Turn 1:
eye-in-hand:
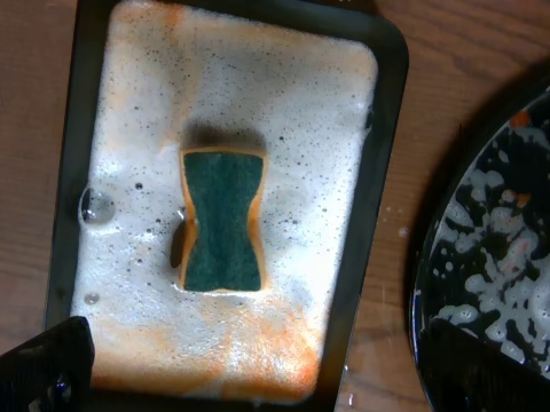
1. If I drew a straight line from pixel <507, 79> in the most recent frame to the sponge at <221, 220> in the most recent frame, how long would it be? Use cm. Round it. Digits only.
23
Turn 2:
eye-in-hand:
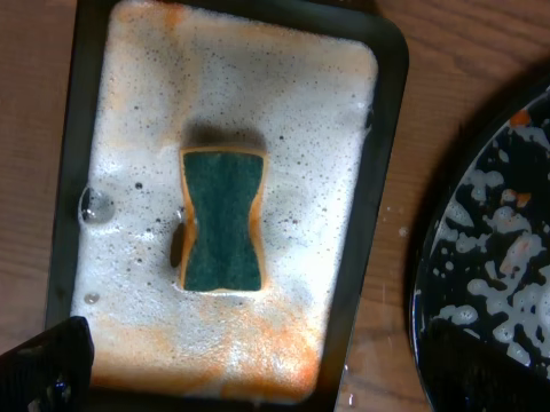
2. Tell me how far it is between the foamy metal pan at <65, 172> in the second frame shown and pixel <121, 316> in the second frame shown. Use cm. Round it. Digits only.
10
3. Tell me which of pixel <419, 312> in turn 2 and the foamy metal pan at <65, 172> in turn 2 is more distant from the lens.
pixel <419, 312> in turn 2
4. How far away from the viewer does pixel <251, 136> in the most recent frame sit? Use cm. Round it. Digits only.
25
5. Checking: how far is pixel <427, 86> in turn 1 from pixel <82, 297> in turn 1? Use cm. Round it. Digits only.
28
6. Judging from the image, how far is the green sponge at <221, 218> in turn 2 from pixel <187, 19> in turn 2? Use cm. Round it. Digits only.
13
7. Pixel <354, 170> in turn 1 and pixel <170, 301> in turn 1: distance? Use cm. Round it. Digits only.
15
